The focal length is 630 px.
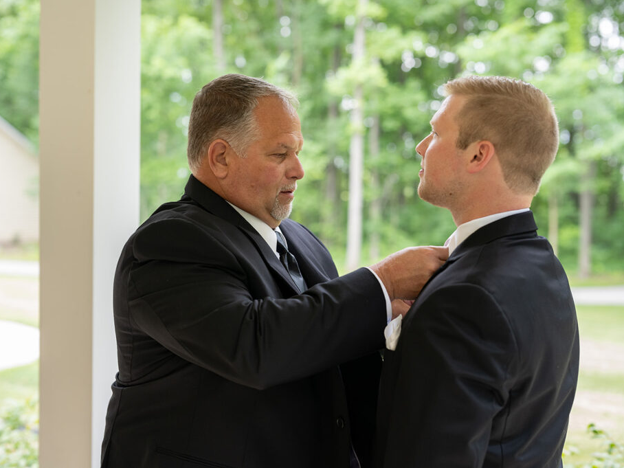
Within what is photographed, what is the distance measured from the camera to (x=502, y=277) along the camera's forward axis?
1.26 metres

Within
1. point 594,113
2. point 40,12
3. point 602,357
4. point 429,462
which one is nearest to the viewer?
point 429,462

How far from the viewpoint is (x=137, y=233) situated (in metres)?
1.58

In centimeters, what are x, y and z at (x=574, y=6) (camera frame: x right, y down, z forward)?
(256, -222, 621)

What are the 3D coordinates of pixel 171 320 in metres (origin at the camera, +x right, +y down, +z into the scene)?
(-0.33, 0.20, 1.46)

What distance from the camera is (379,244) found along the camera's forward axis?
25.7 feet

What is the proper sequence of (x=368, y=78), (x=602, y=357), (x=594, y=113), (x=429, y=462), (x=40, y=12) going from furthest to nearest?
1. (x=368, y=78)
2. (x=594, y=113)
3. (x=602, y=357)
4. (x=40, y=12)
5. (x=429, y=462)

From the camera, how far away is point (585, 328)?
16.6 feet

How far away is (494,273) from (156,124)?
7063 mm

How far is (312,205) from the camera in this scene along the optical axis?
26.8ft

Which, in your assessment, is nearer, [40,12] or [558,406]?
[558,406]

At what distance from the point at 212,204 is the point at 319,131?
20.5 feet

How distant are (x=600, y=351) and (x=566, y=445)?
1.56 meters

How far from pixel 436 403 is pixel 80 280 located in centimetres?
134

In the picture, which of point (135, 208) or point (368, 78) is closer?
point (135, 208)

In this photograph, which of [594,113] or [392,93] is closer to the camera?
[594,113]

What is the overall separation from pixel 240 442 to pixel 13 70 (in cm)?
804

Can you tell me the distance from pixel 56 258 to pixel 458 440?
1493 millimetres

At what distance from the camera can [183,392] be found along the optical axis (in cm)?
157

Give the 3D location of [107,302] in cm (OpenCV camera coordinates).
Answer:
(-69, 23, 211)

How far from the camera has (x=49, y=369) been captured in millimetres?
2156

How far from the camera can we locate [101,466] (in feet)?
5.57

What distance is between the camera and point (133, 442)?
5.32 feet
